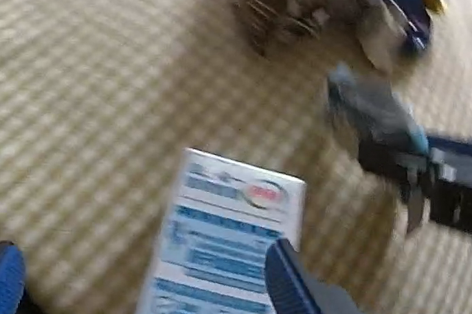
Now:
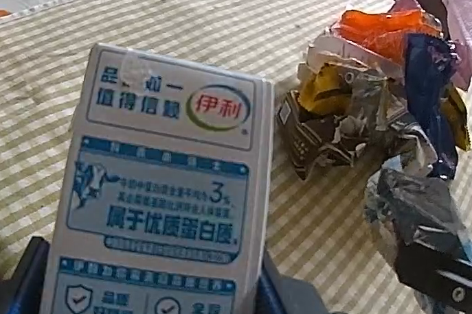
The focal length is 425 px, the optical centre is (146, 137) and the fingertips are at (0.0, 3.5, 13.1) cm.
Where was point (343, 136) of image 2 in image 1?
[302, 7]
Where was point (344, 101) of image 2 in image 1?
out of view
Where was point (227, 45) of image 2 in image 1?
out of view
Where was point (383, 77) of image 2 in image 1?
out of view
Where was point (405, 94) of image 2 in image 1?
out of view
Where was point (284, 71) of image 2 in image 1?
out of view
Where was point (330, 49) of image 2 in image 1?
out of view
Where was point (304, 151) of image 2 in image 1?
[262, 29]
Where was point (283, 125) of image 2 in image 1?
[238, 9]
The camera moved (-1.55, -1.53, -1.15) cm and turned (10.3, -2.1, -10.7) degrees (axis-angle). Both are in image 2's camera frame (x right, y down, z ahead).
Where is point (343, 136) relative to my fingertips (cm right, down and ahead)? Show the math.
Match in image 1: (302, 7)
Lens distortion: too large to triangulate
Depth ≈ 23.9 cm
Right of the camera ≈ 12.1 cm
Down from the camera ≈ -0.1 cm
Offset = (right, down, depth) - fingertips = (12.1, -0.1, 23.9) - (0.0, 3.5, 13.1) = (12.1, -3.6, 10.8) cm
Between the fingers? no
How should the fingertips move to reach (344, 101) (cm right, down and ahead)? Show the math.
Match in image 1: out of view, so can't triangulate
Depth ≈ 24.3 cm
Right of the camera ≈ 12.3 cm
Down from the camera ≈ -2.2 cm
Offset = (right, down, depth) - fingertips = (12.3, -2.2, 24.3) - (0.0, 3.5, 13.1) = (12.3, -5.7, 11.2) cm
Between the fingers? no
